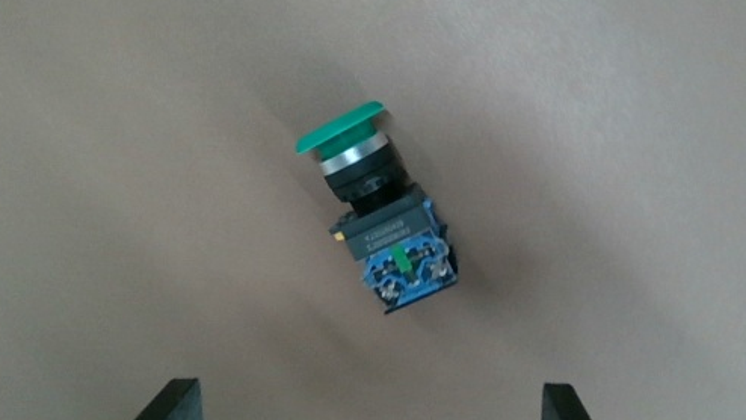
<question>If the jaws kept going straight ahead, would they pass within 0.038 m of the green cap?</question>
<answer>No</answer>
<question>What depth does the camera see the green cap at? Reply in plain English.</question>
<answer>Relative to the camera, the green cap sits at a depth of 0.214 m.</answer>
